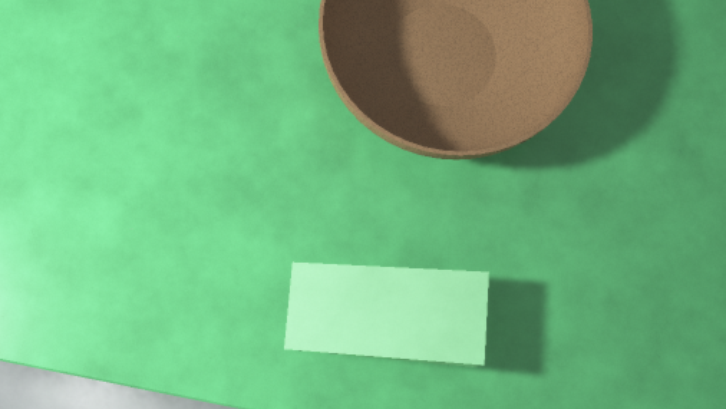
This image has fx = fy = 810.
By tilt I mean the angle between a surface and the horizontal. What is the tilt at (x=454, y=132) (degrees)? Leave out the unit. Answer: 29
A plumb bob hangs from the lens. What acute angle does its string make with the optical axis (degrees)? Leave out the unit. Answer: 14
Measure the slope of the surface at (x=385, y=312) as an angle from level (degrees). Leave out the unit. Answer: 15
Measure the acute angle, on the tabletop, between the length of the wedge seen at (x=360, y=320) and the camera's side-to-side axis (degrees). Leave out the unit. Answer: 4
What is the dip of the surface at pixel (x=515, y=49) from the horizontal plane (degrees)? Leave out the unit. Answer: 22
